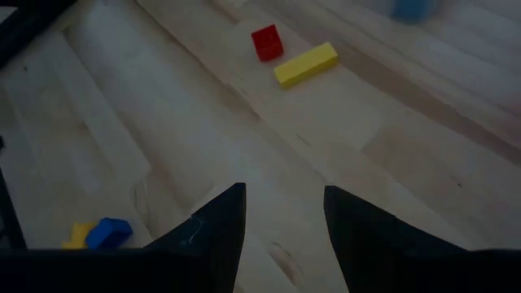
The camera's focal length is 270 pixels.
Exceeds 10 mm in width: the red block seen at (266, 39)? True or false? True.
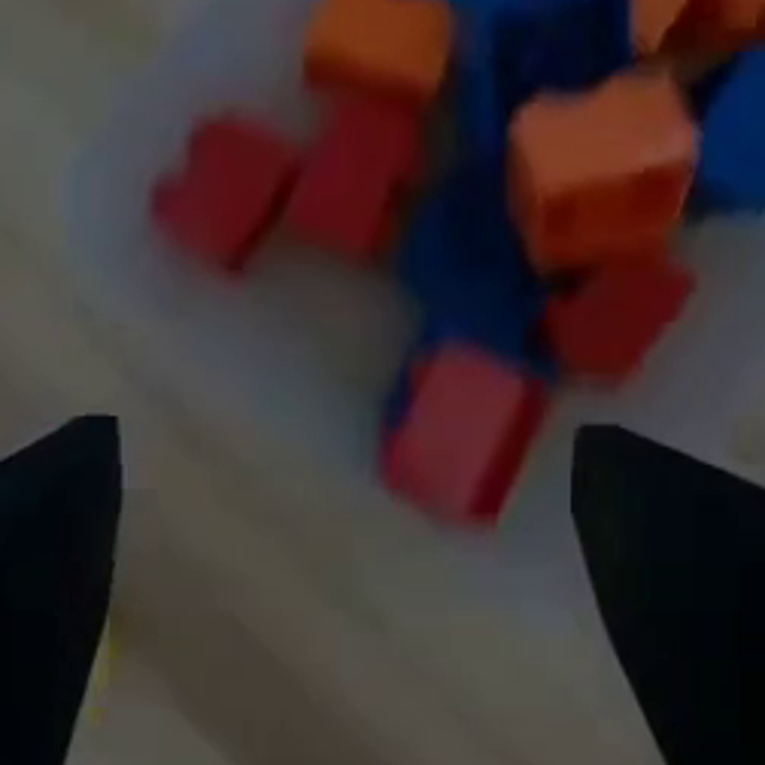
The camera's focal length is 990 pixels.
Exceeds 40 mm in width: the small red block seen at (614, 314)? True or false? False.
